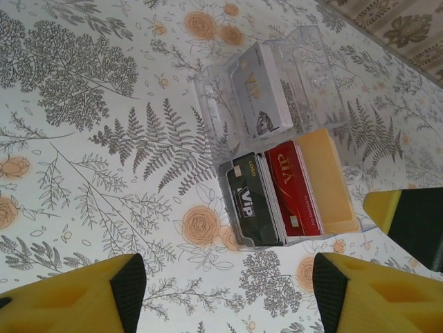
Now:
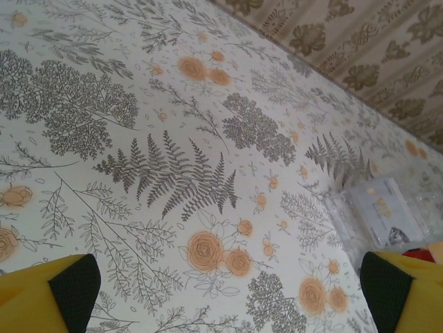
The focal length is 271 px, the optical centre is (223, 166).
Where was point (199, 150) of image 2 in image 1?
[202, 120]
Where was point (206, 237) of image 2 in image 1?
[203, 212]
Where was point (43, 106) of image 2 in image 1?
[38, 73]
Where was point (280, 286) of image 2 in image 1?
[277, 263]
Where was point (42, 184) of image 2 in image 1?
[39, 155]
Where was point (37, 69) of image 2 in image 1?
[30, 32]
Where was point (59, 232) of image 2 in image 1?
[56, 202]
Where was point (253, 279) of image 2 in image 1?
[249, 255]
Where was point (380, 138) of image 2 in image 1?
[419, 106]
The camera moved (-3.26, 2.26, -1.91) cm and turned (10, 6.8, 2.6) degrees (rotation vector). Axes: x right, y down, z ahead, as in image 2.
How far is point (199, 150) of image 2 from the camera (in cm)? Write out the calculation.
Match in image 1: (202, 120)
Lens distortion: small
With the camera's turn undone = (202, 120) rotated by (-10, -6.8, -2.6) degrees = (169, 169)
Disparity in x = 169 − 199 = -30 px
Pixels from centre = 169 − 223 = -54 px
Depth = (focal length × move right − pixels from centre × move ahead) / disparity = (271 × (-3.26) − (-54) × (-1.91)) / (-30) = (-883.46 − 103.14) / (-30) = -986.6 / (-30) = 32.9 cm
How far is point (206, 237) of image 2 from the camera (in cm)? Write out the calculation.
Match in image 1: (203, 212)
Lens distortion: small
With the camera's turn undone = (203, 212) rotated by (-10, -6.8, -2.6) degrees = (172, 266)
Disparity in x = 172 − 206 = -34 px
Pixels from centre = 172 − 223 = -51 px
Depth = (focal length × move right − pixels from centre × move ahead) / disparity = (271 × (-3.26) − (-51) × (-1.91)) / (-34) = (-883.46 − 97.41) / (-34) = -980.87 / (-34) = 28.8 cm
